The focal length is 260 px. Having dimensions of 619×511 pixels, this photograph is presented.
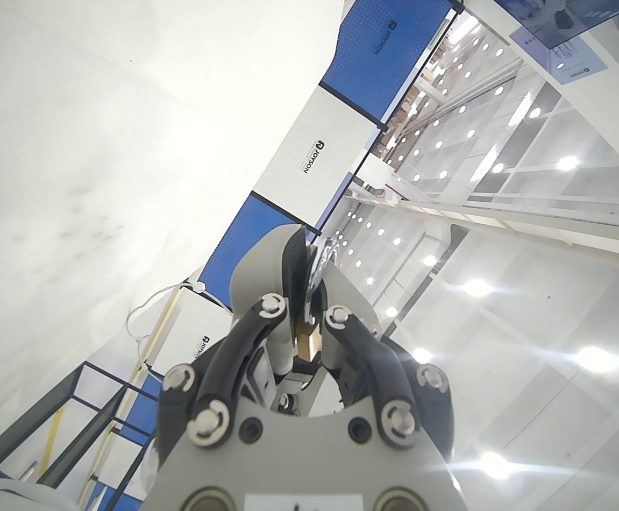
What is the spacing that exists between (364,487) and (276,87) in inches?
15.78

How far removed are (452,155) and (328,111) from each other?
16.350 feet

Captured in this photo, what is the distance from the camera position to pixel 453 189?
5519 millimetres

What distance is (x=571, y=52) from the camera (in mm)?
1788

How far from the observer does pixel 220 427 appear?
61mm

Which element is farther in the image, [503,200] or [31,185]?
[503,200]

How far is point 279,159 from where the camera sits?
8.561ft

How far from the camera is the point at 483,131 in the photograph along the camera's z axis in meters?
5.255

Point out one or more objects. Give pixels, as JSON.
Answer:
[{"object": "lock", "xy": [320, 268]}]

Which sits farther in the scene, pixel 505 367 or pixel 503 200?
pixel 503 200

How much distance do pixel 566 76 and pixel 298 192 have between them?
8.810ft

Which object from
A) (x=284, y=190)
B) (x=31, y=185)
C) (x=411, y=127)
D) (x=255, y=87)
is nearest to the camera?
(x=31, y=185)

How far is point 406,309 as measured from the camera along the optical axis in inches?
232.52

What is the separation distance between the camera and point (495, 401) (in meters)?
3.878

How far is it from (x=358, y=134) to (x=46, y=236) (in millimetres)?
2731

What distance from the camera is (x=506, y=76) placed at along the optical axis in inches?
201.51

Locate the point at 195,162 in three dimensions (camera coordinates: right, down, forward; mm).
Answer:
(-115, -94, 256)

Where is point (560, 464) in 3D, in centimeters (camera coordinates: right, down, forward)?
(336.0, 281.1, 304.3)
